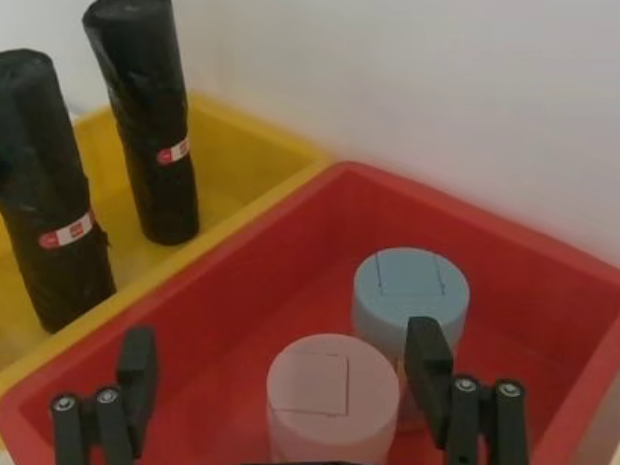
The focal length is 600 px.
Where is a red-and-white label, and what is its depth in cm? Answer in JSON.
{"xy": [76, 230], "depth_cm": 31.0}
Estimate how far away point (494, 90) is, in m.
0.299
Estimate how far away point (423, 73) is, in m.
0.324
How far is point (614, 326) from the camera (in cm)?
25.2
